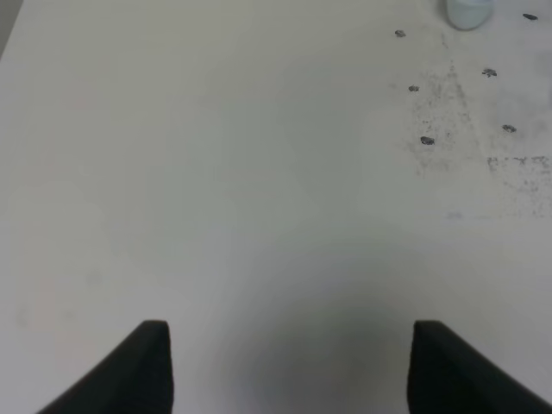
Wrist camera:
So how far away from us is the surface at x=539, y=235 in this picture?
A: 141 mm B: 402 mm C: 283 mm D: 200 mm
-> B
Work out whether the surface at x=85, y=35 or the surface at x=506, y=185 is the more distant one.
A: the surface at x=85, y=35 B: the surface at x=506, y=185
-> A
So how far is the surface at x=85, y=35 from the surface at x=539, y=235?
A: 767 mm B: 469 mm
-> B
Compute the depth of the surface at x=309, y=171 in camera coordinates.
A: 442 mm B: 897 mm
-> A
